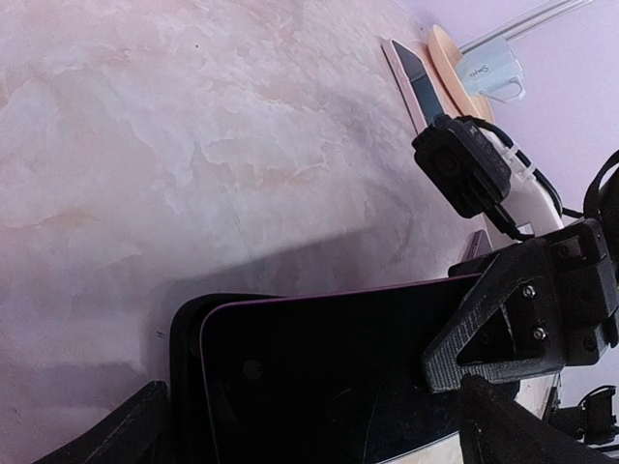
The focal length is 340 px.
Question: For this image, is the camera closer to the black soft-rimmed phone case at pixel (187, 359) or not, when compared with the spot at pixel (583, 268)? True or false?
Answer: true

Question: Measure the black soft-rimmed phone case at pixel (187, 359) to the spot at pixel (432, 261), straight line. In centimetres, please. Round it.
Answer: 20

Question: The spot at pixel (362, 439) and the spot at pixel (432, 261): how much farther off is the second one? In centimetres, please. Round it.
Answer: 14

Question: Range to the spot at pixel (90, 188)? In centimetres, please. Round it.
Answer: 10

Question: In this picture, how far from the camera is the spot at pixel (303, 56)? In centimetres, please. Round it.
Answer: 21

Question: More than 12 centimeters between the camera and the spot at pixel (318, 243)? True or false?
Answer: true

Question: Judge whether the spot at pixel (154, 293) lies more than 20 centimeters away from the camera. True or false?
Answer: false

